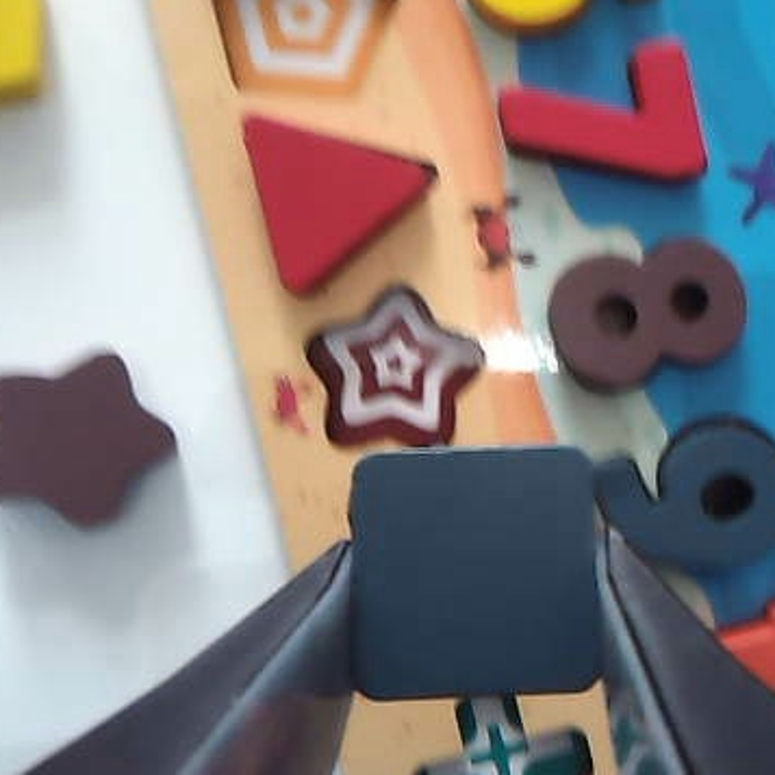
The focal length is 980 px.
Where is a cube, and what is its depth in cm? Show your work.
Pixel: (474, 572)
Opposite edges: (471, 449), (479, 698)
Size in the image = sqrt((479 - 471)^2 + (698 - 449)^2) = 249 px
True size ≈ 3.1 cm
Distance = focal length * true size / size in the image = 980 * 3.1 / 249 = 12.2 cm
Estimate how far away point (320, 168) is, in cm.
18.8
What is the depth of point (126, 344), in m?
0.192
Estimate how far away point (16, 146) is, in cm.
18.9
